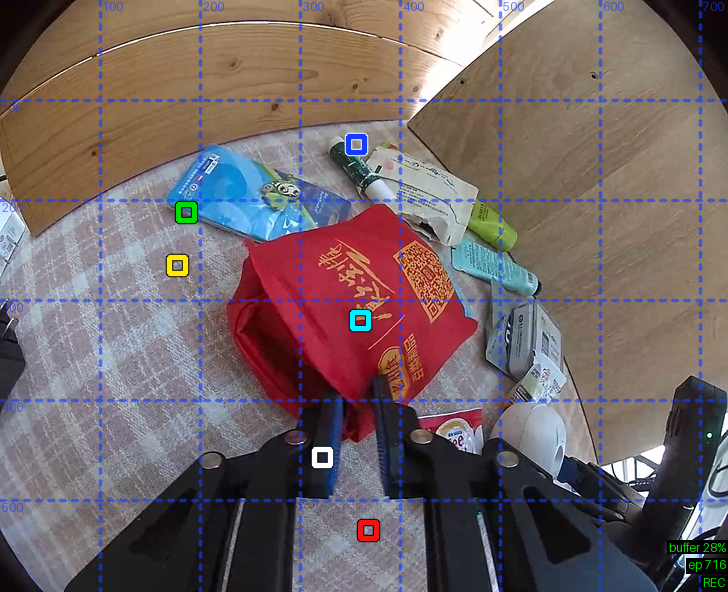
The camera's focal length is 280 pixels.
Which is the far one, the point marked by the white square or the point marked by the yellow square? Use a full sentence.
Of the point marked by the white square and the point marked by the yellow square, the more remote from the camera is the point marked by the yellow square.

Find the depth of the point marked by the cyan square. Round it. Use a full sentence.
The range from the camera to the point marked by the cyan square is 10 cm.

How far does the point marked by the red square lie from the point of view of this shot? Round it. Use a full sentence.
The point marked by the red square is at a depth of 12 cm.

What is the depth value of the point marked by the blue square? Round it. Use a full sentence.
The camera's distance to the point marked by the blue square comes out to 21 cm.

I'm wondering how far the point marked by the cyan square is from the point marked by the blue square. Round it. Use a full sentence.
The 3D distance between the point marked by the blue square and the point marked by the cyan square comes to 18 cm.

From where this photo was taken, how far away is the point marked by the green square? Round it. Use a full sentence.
Looking through the camera, the point marked by the green square is about 13 cm away.

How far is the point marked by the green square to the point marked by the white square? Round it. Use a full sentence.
The point marked by the white square lies at a distance from the point marked by the green square of about 14 cm.

